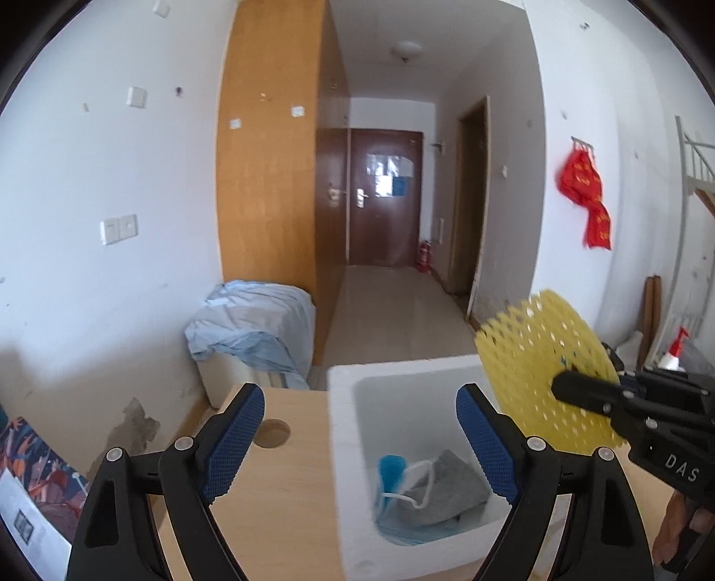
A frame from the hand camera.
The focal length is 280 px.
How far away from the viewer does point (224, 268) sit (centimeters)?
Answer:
Point (224, 268) sits about 151 cm away.
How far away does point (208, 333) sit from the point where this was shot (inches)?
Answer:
Roughly 44 in.
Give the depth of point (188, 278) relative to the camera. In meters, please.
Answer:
I'd estimate 1.17 m.
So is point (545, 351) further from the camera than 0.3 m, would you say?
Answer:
Nope
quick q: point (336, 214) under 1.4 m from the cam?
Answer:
Nope
